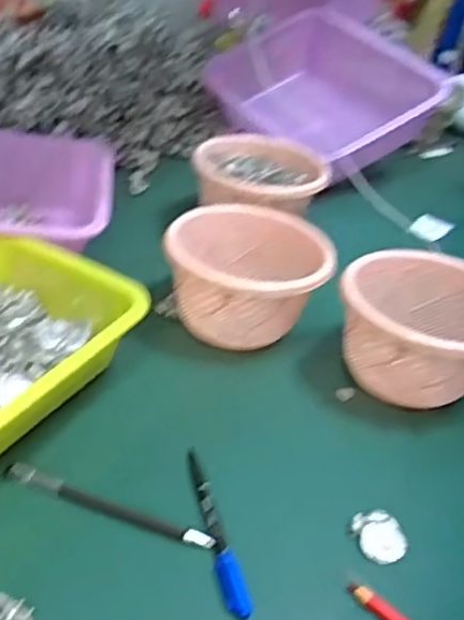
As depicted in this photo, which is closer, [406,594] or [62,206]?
[406,594]

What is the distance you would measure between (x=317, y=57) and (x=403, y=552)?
832 mm

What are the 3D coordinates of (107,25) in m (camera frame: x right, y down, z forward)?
(-0.182, -0.397, 1.010)

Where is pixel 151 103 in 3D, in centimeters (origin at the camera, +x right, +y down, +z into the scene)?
(-11.6, -27.9, 98.3)

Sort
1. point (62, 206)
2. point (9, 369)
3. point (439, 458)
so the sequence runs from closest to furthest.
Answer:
point (9, 369) < point (439, 458) < point (62, 206)

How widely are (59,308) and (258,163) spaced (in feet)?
1.05

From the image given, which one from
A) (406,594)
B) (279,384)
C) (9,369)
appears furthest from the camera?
(279,384)

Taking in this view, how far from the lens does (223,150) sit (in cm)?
84.4

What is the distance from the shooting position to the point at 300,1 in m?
1.18

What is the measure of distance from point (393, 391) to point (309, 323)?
0.396 feet

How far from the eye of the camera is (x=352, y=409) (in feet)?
1.98

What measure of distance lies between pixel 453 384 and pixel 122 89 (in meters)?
0.61

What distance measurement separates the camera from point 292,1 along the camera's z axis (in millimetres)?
1176

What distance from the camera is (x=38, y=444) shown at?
0.49m

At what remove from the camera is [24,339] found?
52.3 cm

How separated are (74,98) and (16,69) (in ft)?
0.26

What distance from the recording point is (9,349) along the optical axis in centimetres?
52.1

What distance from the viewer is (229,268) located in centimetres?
70.1

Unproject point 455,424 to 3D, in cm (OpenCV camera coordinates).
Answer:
(18.2, 10.0, 60.2)

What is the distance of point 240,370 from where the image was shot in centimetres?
62.9

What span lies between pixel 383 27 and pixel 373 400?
0.80m

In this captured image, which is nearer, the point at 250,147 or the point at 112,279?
the point at 112,279

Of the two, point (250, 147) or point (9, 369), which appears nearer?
point (9, 369)
